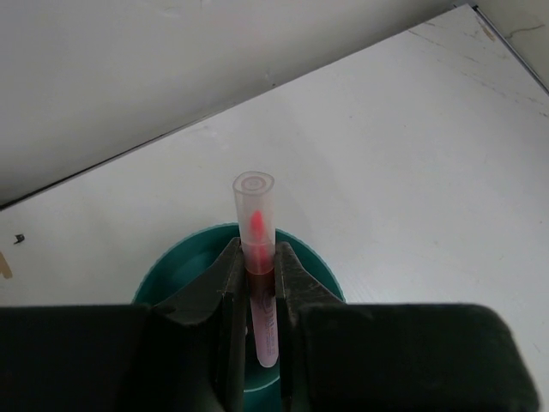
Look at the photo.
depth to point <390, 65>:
43.3 cm
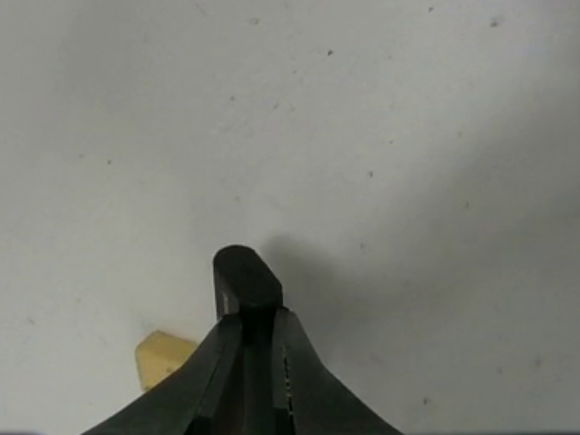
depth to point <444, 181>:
14.7 cm
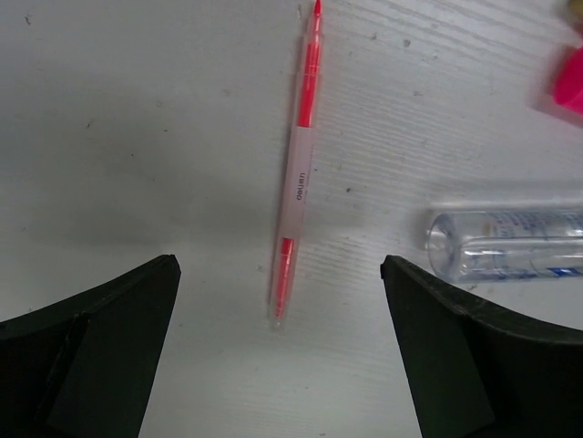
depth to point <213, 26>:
13.2 cm
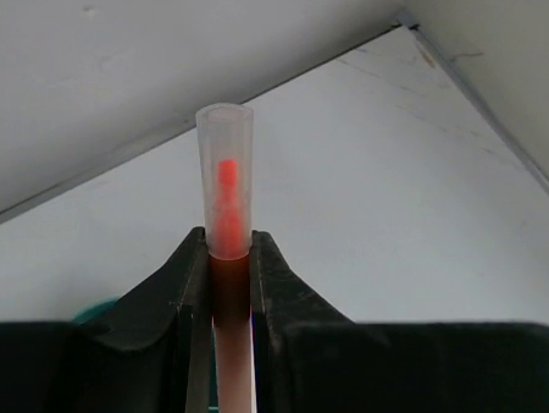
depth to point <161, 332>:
6.8 cm
